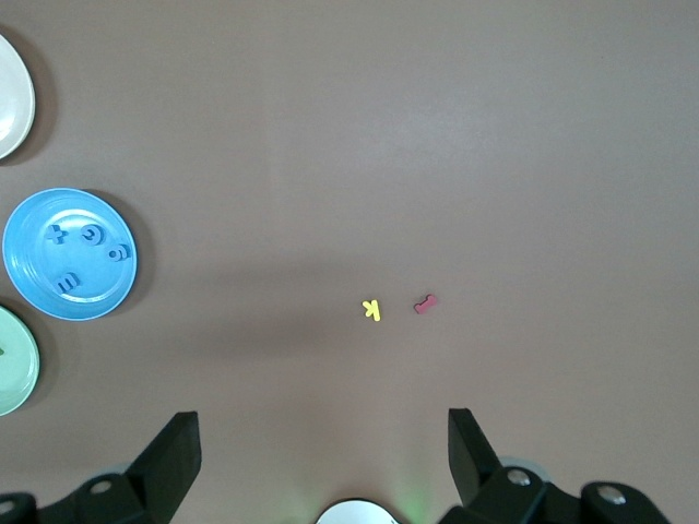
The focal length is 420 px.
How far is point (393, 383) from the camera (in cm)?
67.2
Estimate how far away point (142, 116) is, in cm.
60.7
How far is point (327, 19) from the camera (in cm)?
57.9
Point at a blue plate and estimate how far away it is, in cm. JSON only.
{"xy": [69, 246], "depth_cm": 63.4}
